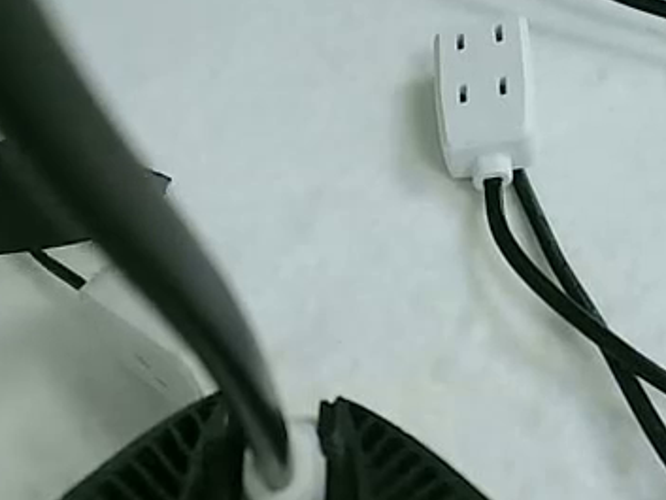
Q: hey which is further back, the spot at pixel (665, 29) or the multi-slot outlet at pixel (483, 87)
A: the spot at pixel (665, 29)
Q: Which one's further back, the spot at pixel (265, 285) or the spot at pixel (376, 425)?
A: the spot at pixel (265, 285)
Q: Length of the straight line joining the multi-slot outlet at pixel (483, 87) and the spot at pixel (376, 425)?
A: 156mm
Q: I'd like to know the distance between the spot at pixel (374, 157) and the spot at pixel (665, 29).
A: 110mm
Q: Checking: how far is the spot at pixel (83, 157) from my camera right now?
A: 60mm
